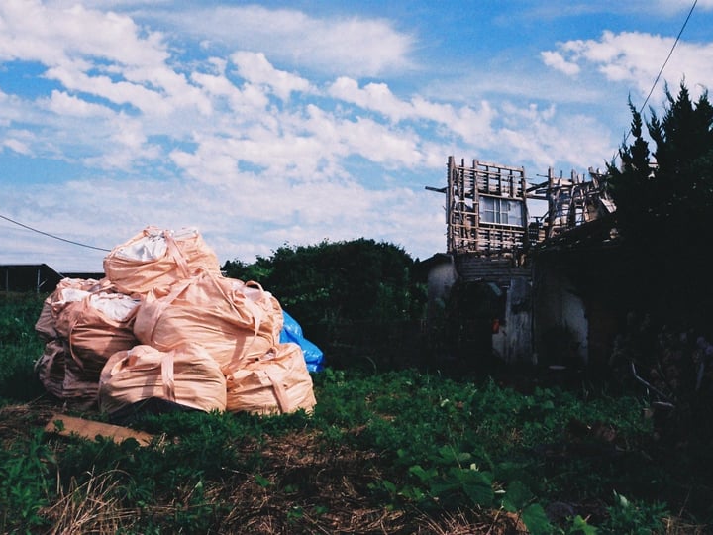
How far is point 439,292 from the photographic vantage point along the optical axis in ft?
49.3

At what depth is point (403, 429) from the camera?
5051 mm

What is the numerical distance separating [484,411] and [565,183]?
17.0 metres

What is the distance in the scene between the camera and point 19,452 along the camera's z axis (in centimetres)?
394

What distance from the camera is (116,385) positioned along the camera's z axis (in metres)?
5.12

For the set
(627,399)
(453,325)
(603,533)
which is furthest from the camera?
(453,325)

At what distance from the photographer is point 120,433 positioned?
15.3 feet

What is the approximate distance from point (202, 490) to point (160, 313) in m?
2.37

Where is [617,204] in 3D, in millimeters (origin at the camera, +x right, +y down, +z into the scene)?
(3286, -792, 8539)

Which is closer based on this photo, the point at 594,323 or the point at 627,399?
the point at 627,399

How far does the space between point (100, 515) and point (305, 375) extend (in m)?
3.15

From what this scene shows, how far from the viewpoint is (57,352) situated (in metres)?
6.19

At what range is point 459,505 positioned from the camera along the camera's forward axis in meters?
3.10

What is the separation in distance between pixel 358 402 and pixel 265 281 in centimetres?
657

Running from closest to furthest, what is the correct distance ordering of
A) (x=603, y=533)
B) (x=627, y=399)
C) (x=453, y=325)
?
(x=603, y=533), (x=627, y=399), (x=453, y=325)

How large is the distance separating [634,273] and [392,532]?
649cm

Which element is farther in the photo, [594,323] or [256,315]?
[594,323]

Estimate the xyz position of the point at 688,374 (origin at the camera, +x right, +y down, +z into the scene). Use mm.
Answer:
(2494, 800, 5096)

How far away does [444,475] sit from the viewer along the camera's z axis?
3.44 meters

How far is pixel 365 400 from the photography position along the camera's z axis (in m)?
6.92

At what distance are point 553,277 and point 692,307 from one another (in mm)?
2933

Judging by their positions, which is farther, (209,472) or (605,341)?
(605,341)

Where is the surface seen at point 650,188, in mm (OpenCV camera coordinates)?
(3545, -950, 8191)
